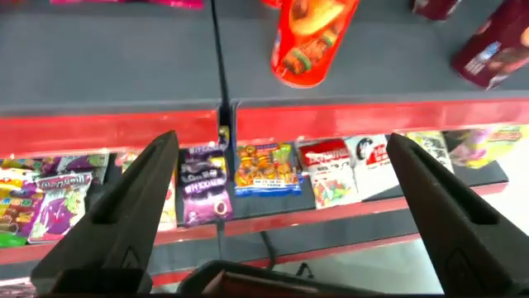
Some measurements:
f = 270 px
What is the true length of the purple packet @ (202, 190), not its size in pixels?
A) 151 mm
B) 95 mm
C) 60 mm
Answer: A
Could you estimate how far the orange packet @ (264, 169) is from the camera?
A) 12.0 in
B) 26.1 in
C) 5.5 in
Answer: B
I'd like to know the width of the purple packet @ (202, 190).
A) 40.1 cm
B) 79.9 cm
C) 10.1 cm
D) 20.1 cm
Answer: C
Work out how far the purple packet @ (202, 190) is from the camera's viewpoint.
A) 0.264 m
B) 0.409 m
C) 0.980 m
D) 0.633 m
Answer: D
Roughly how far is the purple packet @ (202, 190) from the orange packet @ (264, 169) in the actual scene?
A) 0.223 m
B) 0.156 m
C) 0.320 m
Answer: B
